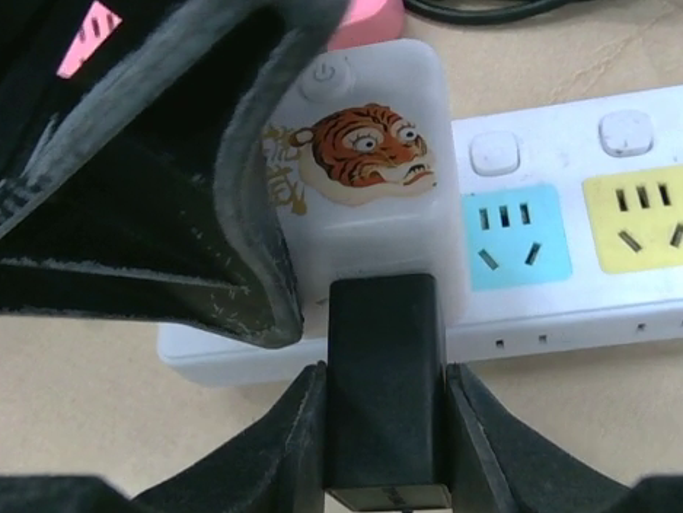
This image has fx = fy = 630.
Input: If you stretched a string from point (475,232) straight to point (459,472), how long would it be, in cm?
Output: about 8.8 centimeters
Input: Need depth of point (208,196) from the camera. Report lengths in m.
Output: about 0.088 meters
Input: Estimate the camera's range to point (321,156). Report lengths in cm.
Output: about 14.4 centimeters
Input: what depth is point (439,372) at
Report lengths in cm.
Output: about 13.5 centimeters
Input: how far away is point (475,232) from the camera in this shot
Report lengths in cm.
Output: about 19.1 centimeters
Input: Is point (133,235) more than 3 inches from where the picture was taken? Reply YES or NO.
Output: YES
